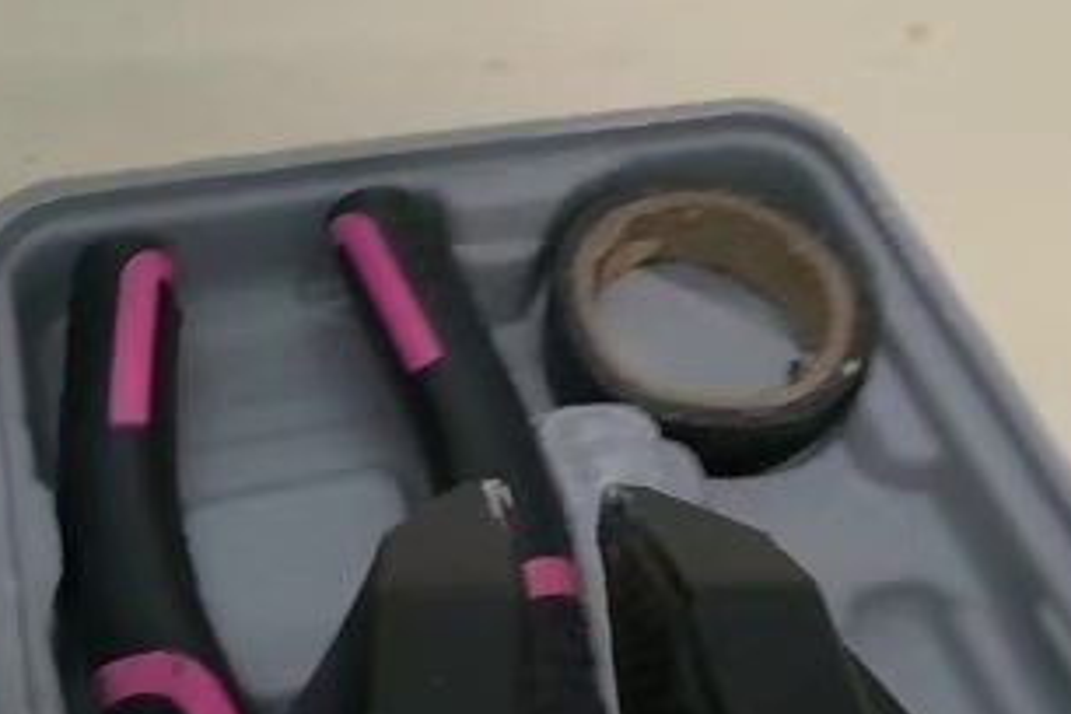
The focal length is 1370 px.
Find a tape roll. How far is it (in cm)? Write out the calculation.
Position in the image: (736, 236)
Edges: (554, 249), (854, 392)
Apparent span = √((854 − 554)² + (392 − 249)²) = 332 px
Real span ≈ 4.2 cm
Distance from the camera = focal length × real span / apparent span = 1370 × 4.2 / 332 = 17.3 cm
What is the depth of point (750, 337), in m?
0.177
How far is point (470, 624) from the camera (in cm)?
7.4
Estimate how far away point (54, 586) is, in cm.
14.1
